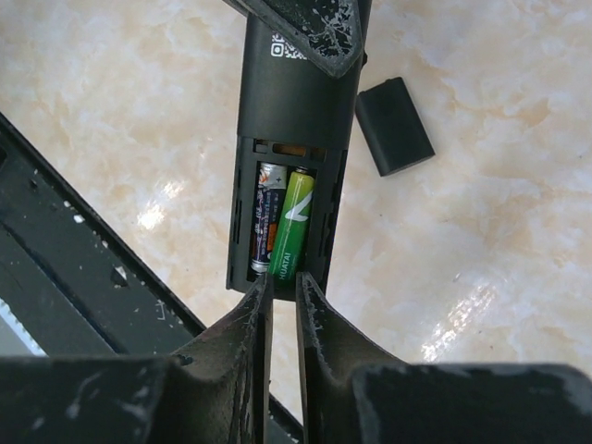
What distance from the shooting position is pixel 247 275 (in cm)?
14.9

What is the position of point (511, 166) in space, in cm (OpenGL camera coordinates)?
(14.5, 3.7, -26.9)

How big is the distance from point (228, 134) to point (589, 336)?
291 mm

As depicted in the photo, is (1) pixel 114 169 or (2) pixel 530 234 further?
(1) pixel 114 169

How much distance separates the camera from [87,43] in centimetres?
34.8

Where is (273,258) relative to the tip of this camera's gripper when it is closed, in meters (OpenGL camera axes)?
(-0.004, 0.008, 0.005)

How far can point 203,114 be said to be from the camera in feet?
1.06

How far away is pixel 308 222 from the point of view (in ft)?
0.47

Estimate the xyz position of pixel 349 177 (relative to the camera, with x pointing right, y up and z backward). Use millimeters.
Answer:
(39, 33, -295)

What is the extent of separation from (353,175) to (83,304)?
0.848ft

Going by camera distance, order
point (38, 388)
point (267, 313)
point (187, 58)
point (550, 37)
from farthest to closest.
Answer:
point (187, 58)
point (550, 37)
point (267, 313)
point (38, 388)

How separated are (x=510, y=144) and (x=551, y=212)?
52mm

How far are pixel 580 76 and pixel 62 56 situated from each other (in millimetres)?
409

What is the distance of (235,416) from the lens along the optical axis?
0.189 feet

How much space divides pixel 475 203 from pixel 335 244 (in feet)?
0.33

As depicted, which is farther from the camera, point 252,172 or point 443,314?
point 443,314

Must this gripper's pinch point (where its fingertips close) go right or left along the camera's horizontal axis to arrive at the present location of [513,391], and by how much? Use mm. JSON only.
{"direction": "right", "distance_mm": 22}

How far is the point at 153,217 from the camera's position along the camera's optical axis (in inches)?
13.17

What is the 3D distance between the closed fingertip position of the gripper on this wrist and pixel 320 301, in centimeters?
3.8

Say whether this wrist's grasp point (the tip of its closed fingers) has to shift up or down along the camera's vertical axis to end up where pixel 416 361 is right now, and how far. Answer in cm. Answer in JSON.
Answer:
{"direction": "down", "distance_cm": 7.8}

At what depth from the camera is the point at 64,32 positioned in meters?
0.35

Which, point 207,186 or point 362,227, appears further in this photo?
point 207,186

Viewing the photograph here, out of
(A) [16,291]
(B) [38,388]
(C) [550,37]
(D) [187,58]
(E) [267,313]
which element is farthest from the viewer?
(A) [16,291]

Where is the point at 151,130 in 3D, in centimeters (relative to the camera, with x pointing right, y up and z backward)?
(-12.1, 7.6, -33.4)

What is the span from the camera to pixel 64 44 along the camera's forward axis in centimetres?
35.4

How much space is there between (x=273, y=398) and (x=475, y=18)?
314mm

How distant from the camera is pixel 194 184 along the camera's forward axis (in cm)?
32.5
